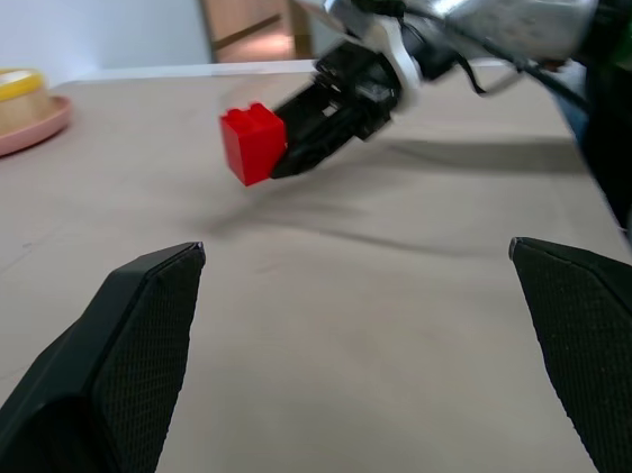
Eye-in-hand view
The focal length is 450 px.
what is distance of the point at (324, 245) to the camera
Looks like 27.9 cm.
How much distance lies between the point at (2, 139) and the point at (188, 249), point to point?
About 49.5 cm apart.
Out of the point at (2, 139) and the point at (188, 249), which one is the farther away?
The farther one is the point at (2, 139).
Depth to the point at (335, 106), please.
About 30.2 cm.
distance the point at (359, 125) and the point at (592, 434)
About 25.0 cm, straight-line.
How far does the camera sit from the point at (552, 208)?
About 28.9 cm.
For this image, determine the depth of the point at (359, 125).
29.7 cm or so.
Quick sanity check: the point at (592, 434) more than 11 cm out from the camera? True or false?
false
